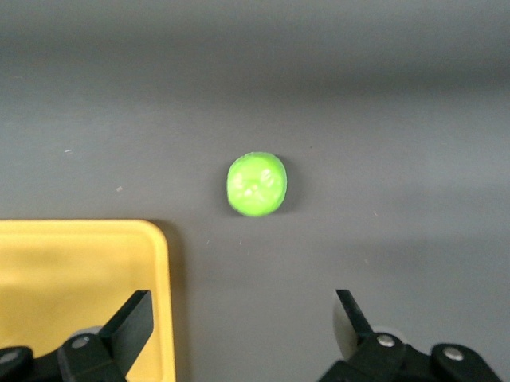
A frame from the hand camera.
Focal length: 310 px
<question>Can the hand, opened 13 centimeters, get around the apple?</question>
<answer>yes</answer>
